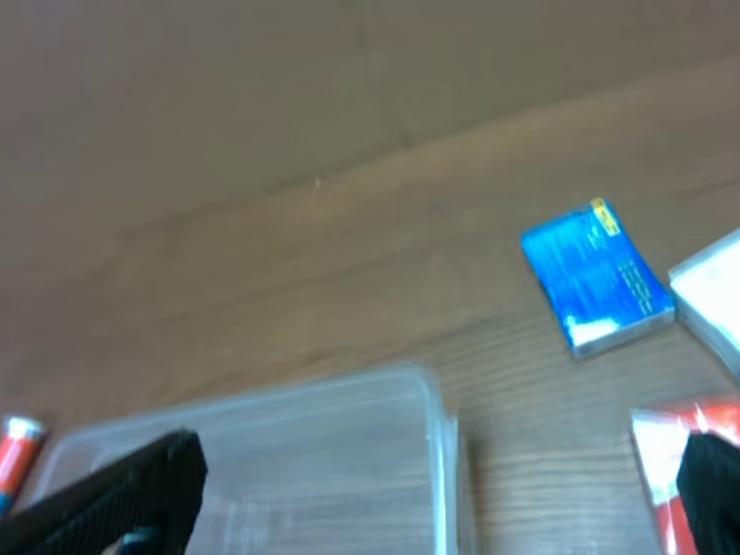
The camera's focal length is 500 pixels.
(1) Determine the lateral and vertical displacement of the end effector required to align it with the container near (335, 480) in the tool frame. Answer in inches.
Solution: Left: 3.3 in, down: 9.8 in
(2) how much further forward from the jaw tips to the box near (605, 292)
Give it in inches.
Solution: 10.9 in
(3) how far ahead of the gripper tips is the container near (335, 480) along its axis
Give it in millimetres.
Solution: 228 mm
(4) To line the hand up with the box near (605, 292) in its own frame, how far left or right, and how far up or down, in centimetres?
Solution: Right: 13.0 cm, down: 10.2 cm
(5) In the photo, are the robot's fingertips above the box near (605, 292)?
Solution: No
